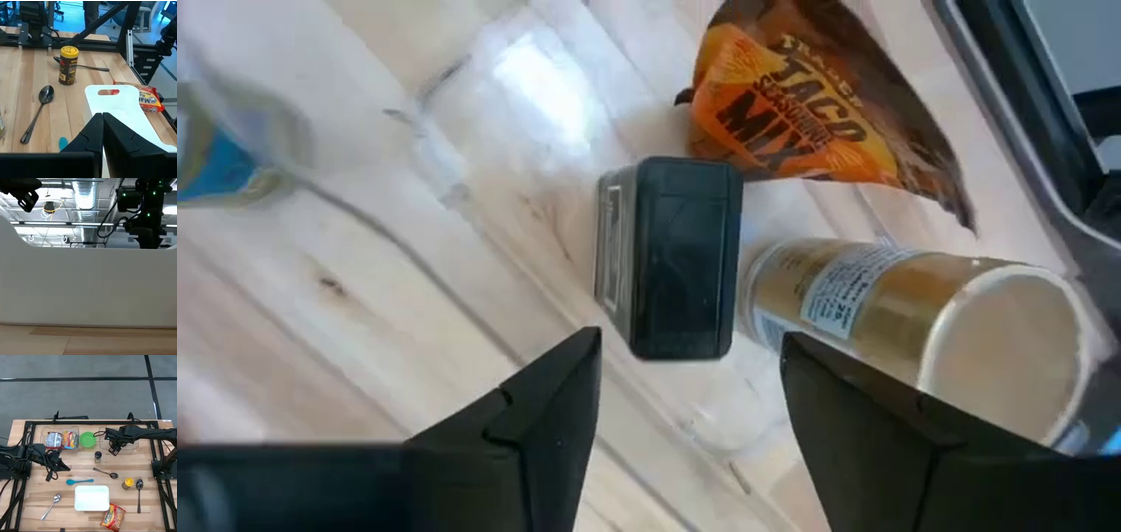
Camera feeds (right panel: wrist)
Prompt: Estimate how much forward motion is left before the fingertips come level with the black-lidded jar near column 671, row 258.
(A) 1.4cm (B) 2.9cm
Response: B

